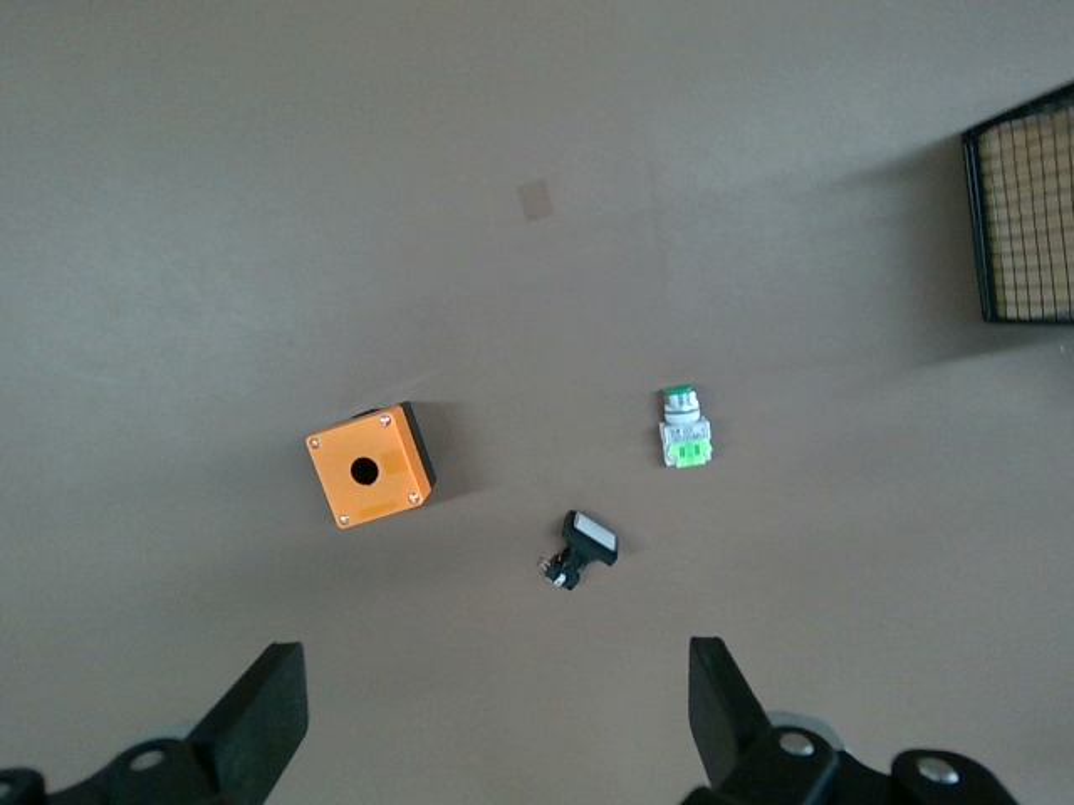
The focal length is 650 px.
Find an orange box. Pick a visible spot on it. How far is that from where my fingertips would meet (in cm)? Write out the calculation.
Where the fingertips would meet: at (501, 655), depth ≈ 16.4 cm
Orange box: at (371, 460), depth ≈ 49.4 cm
Ahead = object depth - fingertip depth = 49.4 - 16.4 = 33.0 cm
Right of the fingertips ≈ -11.9 cm
Down from the fingertips ≈ -2.4 cm
Distance = √(ahead² + right² + down²) = √(33.0² + (-11.9)² + (-2.4)²) = 35.2 cm
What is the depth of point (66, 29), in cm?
50.7
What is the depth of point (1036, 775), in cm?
59.8
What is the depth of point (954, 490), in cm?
55.7
